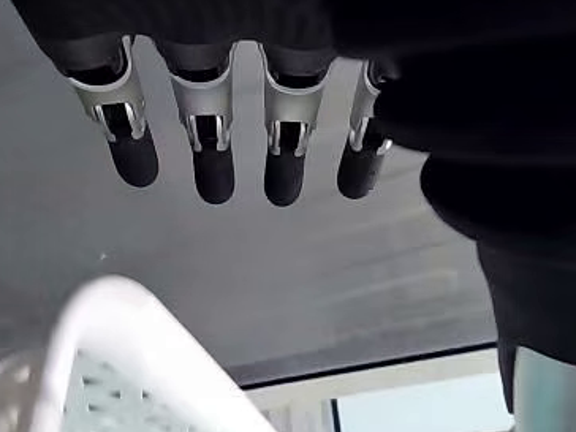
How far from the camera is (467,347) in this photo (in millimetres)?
616

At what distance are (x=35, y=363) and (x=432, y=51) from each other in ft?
0.316

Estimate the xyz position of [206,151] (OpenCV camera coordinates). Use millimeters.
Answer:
(-26, -20, 152)

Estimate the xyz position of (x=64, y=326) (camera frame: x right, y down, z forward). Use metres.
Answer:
(-0.048, 0.024, 0.102)

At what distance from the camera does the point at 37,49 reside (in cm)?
24.0

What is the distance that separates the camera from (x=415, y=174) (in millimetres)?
349

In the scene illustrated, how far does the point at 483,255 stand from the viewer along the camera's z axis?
0.291ft

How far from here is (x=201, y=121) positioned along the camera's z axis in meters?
0.142

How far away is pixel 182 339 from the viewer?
0.147m

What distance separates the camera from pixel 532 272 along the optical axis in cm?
7.6

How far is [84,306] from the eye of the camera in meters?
0.107

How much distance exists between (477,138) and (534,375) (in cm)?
6.2

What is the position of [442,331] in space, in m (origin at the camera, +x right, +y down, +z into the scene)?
(0.191, 0.144, 0.575)

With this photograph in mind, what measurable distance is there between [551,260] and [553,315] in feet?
0.061

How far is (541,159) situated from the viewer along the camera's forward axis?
0.052m
